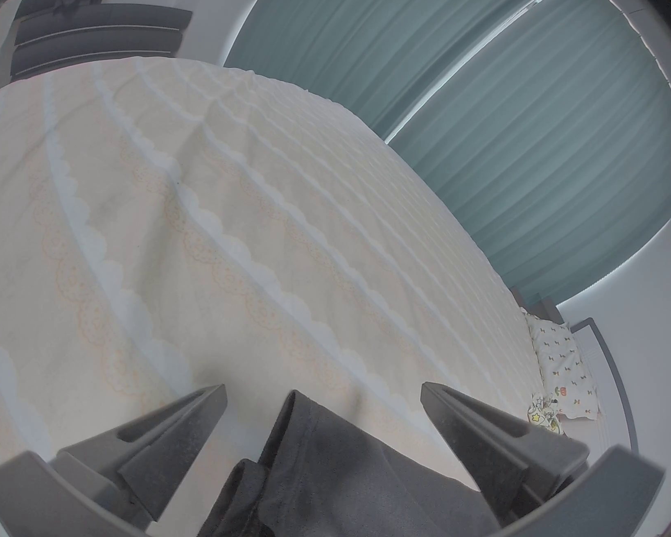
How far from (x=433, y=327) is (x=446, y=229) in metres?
0.509

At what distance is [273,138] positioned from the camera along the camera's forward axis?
27.2 centimetres

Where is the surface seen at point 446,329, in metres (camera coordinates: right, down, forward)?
(0.155, 0.082, 0.270)

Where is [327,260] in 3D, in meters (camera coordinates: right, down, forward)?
(-0.007, -0.007, 0.192)

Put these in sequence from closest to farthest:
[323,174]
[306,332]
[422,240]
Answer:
[306,332] < [323,174] < [422,240]

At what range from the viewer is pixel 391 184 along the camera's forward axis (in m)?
0.508

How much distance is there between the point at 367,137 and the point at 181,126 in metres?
0.748

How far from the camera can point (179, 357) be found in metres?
0.082

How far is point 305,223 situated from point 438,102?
1.417m

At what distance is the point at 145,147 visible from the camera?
12.9cm

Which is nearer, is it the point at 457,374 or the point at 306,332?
the point at 306,332

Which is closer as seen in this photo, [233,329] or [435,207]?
[233,329]

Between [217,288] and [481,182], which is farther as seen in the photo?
[481,182]

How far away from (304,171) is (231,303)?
213 mm

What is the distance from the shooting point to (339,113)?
2.441 feet

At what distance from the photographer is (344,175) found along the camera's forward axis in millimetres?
345

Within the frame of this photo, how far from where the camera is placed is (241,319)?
0.114m

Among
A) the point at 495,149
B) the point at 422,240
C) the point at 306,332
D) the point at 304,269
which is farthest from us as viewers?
the point at 495,149

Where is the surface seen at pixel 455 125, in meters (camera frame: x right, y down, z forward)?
(0.729, -0.863, 1.059)

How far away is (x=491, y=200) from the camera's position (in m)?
1.185

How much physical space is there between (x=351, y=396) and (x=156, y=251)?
155mm

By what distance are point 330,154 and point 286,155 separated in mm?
135

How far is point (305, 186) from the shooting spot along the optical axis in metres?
0.243
